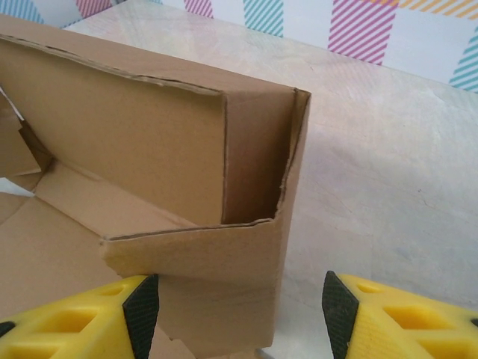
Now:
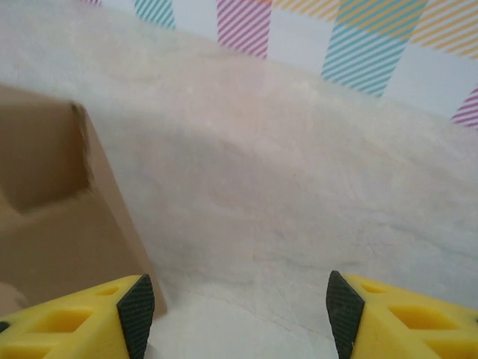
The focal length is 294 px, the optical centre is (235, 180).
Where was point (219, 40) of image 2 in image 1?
[330, 47]
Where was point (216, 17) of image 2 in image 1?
[330, 22]
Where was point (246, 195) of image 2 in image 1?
[362, 207]
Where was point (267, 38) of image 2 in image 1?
[385, 44]
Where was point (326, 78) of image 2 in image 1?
[456, 85]
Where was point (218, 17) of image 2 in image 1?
[332, 22]
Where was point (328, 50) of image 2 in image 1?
[463, 54]
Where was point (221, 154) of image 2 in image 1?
[333, 161]
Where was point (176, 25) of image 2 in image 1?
[284, 33]
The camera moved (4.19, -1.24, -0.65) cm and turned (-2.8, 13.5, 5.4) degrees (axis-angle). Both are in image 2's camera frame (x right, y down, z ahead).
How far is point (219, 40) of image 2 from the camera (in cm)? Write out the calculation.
Match in image 1: (330, 47)
Lens distortion: small
Corrected for the turn = (330, 47) rotated by (2.8, -13.5, -5.4) degrees = (246, 30)
Shift in x = 246 − 219 = 27 px
Pixels from centre = 246 − 235 = 11 px
Depth = (focal length × move right − pixels from centre × move ahead) / shift = (294 × 4.19 − 11 × (-0.65)) / 27 = (1231.86 − (-7.15)) / 27 = 1239.01 / 27 = 45.9 cm
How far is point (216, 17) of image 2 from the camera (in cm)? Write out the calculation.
Match in image 1: (330, 22)
Lens distortion: small
Corrected for the turn = (330, 22) rotated by (2.8, -13.5, -5.4) degrees = (244, 5)
Shift in x = 244 − 216 = 28 px
Pixels from centre = 244 − 235 = 9 px
Depth = (focal length × move right − pixels from centre × move ahead) / shift = (294 × 4.19 − 9 × (-0.65)) / 28 = (1231.86 − (-5.85)) / 28 = 1237.71 / 28 = 44.2 cm
